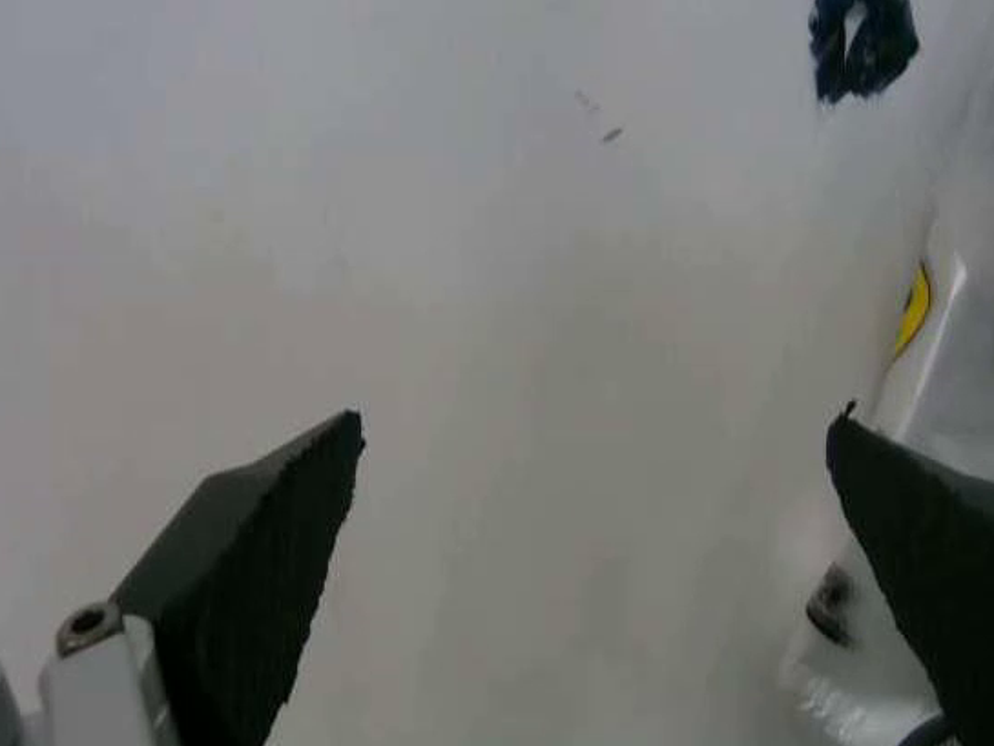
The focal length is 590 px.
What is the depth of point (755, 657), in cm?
40.2
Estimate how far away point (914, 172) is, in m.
0.350
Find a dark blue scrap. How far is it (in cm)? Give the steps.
Position in the image: (863, 66)
Endpoints: (810, 48), (918, 48)
Span in the image = 918 - 810 = 108 px
Real span: about 6.3 cm
Distance = focal length * real span / span in the image = 590 * 6.3 / 108 = 34.4 cm
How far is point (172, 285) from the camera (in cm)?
34.1
